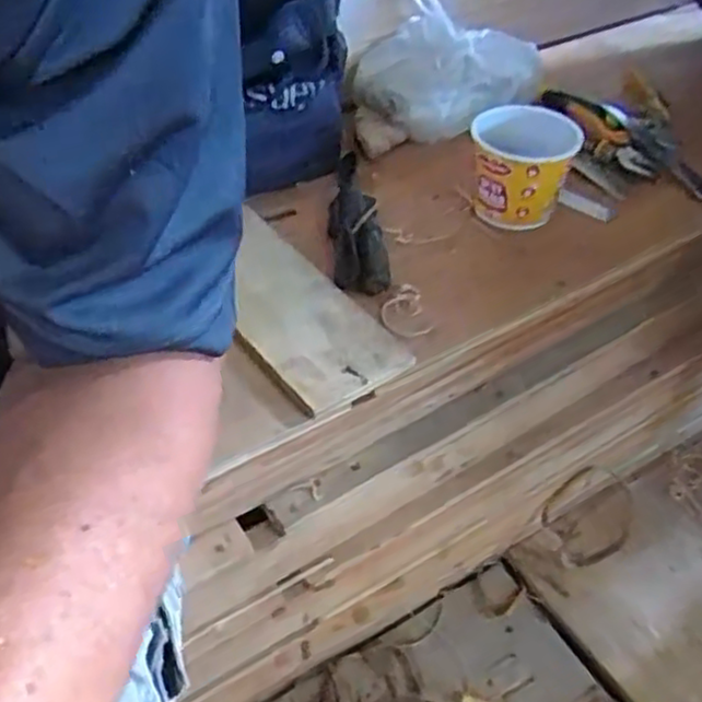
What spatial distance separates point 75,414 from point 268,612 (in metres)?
0.38

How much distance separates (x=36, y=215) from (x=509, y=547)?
659 mm

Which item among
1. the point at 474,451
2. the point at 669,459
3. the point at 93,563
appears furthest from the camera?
the point at 669,459

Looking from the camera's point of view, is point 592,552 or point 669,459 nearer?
point 592,552

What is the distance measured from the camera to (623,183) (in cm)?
72.9

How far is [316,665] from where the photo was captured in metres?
0.69

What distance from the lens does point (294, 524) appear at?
0.57 m

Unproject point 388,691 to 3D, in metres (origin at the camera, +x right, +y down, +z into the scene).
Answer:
(0.033, 0.301, 0.687)

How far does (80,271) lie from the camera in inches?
9.48

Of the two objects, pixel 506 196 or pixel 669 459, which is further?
pixel 669 459

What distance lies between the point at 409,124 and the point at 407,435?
0.36 metres

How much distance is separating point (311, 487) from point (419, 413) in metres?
0.10

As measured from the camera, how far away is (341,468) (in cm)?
59.0

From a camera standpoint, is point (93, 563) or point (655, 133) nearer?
point (93, 563)

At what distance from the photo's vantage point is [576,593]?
762 mm

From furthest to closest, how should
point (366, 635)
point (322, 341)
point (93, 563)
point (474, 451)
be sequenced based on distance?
point (366, 635)
point (474, 451)
point (322, 341)
point (93, 563)

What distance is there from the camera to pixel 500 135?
2.222 feet

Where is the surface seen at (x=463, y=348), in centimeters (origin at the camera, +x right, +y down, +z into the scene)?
(8.9, -0.2, 61.3)

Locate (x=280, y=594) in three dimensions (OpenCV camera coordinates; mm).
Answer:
(-53, 183, 586)

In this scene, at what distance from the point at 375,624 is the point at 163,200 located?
571 mm

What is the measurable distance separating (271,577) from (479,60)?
1.817 ft

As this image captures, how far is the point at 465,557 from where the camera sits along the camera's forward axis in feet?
2.40

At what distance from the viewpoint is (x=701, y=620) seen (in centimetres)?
75.5
